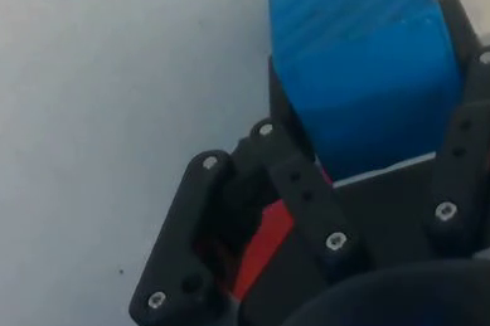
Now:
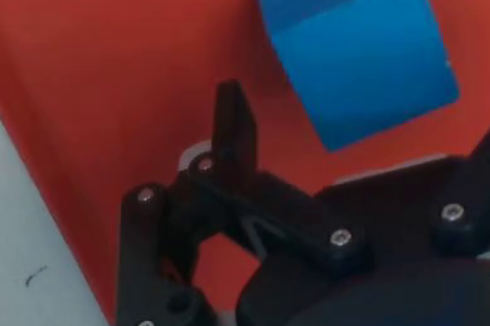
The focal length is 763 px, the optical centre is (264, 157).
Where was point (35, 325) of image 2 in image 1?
out of view
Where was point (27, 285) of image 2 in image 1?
out of view
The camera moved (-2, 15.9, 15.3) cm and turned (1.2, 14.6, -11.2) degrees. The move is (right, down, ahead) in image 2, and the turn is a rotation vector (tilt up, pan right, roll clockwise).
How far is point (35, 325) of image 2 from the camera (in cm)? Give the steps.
Same point in image 1: out of view, so can't triangulate
Estimated depth ≈ 36.4 cm
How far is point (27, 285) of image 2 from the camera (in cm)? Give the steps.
Same point in image 1: out of view, so can't triangulate
Estimated depth ≈ 34.9 cm
